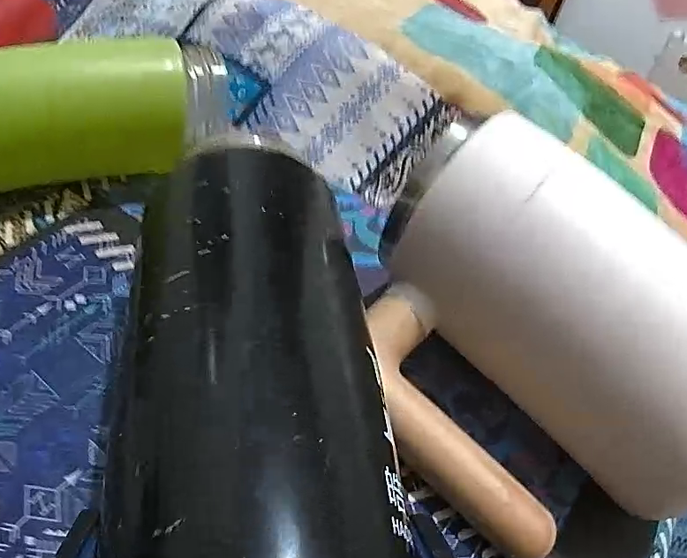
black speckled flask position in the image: (x=241, y=441)
